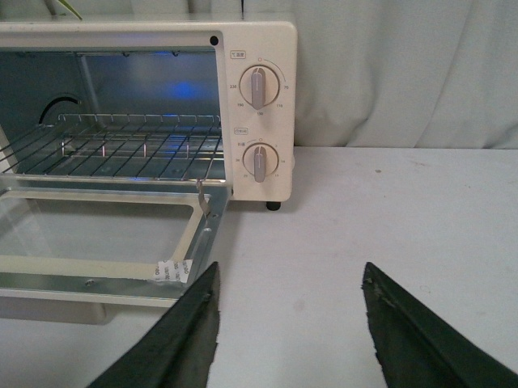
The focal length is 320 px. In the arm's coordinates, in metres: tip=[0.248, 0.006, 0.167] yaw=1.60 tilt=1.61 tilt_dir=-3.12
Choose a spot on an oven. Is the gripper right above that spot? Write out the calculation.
Oven: at (271, 106)
Where the gripper would land: below the image
Offset right in the image ≈ 0.004 m
Offset up in the image ≈ 0.225 m
Image right, in the arm's axes = (cos(yaw), sin(yaw)) = (cos(1.60), sin(1.60)) = (-0.029, 1.000)
Image up, in the arm's axes = (-sin(yaw), cos(yaw)) = (-1.000, -0.029)
Move = offset right · image right + offset up · image up = 0.004 · (-0.029, 1.000) + 0.225 · (-1.000, -0.029) = (-0.225, -0.003) m
Target = tip + move = (0.248, 0.006) + (-0.225, -0.003) = (0.023, 0.003) m
Distance to move = √((-0.225)² + (-0.003)²) = 0.225 m
Lined up (within 0.02 m)? 0.225 ≥ 0.02, so no
